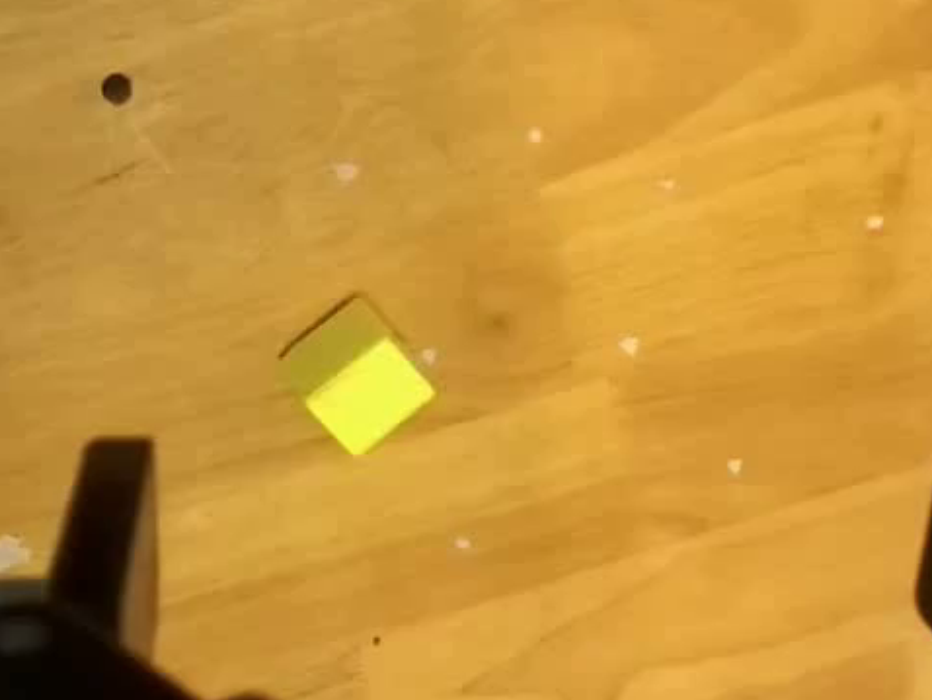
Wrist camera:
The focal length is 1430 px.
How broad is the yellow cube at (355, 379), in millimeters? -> 35
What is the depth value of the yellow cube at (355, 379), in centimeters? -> 45.3
